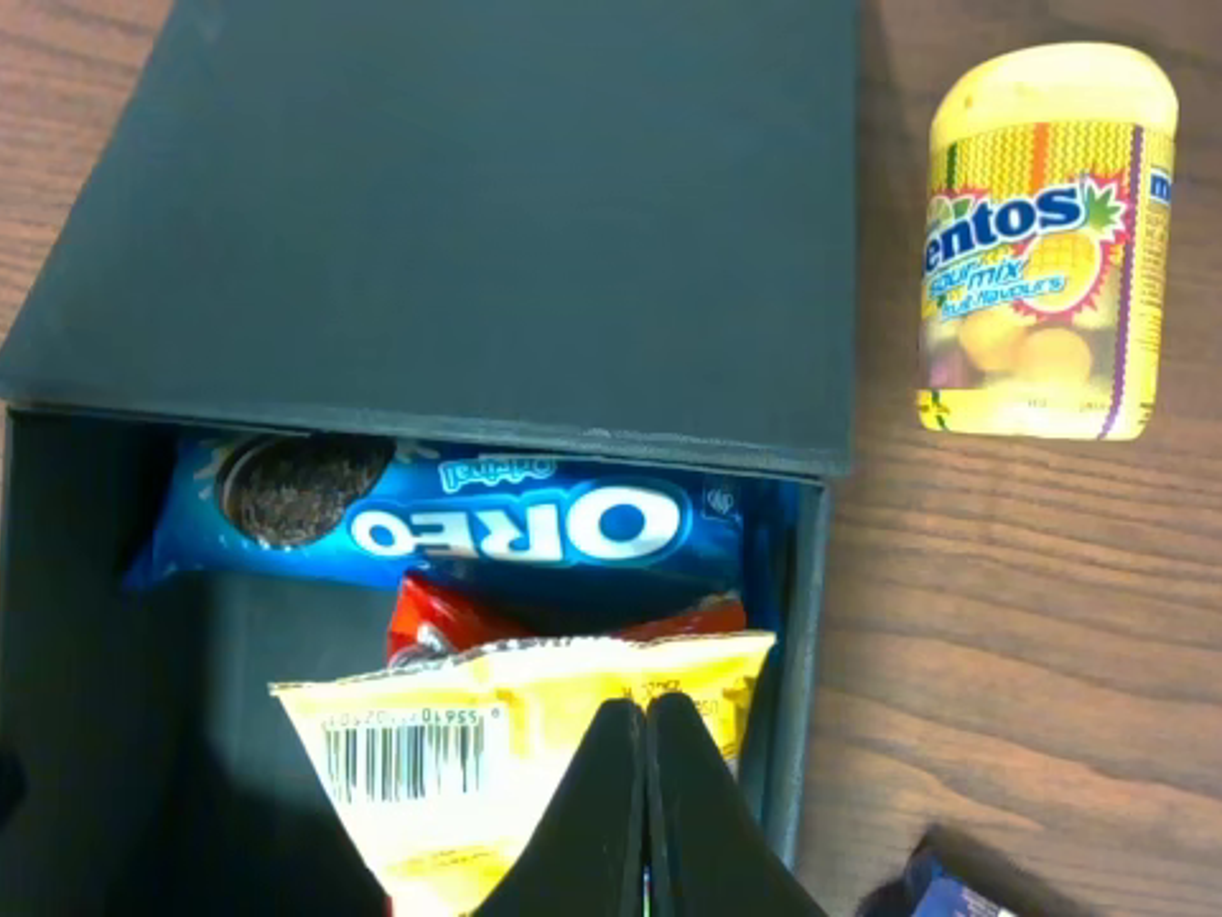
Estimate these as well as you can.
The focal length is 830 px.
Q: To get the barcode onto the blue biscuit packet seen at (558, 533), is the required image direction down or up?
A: up
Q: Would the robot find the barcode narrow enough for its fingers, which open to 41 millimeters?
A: Yep.
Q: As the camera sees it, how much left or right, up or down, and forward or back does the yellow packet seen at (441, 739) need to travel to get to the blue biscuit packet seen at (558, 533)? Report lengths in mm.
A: right 23; up 42; forward 38
